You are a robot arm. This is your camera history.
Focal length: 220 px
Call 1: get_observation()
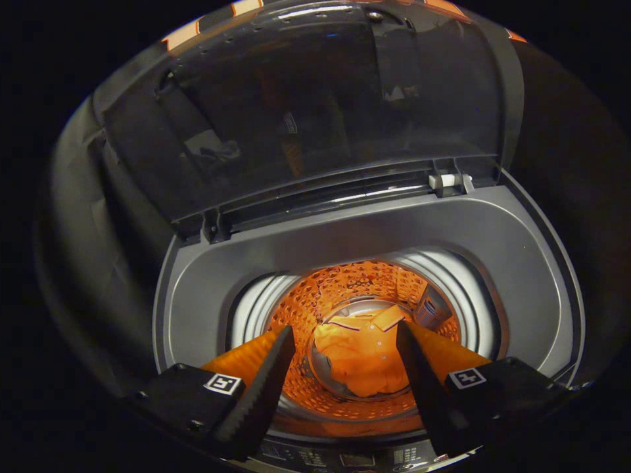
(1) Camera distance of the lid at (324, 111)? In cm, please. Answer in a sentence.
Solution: Along the camera's viewing axis, the lid at (324, 111) is 13.2cm out.
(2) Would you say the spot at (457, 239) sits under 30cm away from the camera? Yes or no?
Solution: Yes.
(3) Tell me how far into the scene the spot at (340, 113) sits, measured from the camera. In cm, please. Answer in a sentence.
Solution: Relative to the camera, the spot at (340, 113) sits at a depth of 13.3cm.
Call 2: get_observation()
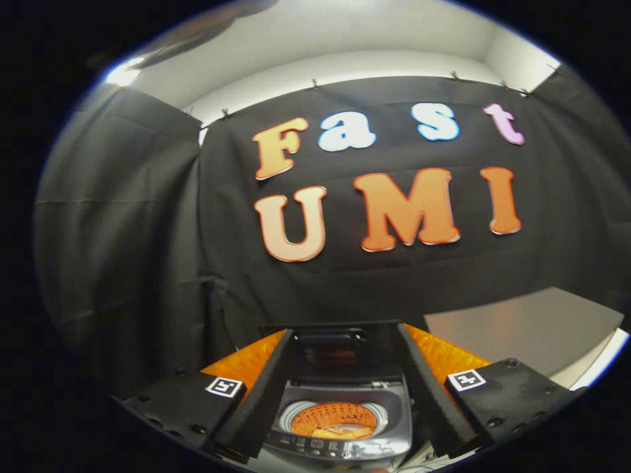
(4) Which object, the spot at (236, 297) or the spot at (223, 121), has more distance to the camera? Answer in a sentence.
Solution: From the camera's viewpoint, the farther of the spot at (236, 297) and the spot at (223, 121) is the spot at (223, 121).
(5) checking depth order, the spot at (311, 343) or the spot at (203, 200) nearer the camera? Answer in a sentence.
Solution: The nearer to the camera, of the spot at (311, 343) and the spot at (203, 200), is the spot at (311, 343).
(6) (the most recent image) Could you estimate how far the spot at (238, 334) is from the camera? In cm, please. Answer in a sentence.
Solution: Seen from the camera, the spot at (238, 334) lies at a depth of 88.4cm.
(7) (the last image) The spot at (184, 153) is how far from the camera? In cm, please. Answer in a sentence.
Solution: Looking through the camera, the spot at (184, 153) is about 91.8cm away.
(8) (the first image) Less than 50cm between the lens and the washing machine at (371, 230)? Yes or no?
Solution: Yes.
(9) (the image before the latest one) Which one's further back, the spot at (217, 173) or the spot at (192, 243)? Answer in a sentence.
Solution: Between the spot at (217, 173) and the spot at (192, 243), the one lying at greater depth is the spot at (192, 243).
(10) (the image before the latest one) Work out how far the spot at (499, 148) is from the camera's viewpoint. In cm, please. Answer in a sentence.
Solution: The depth at the spot at (499, 148) is 13.4cm.
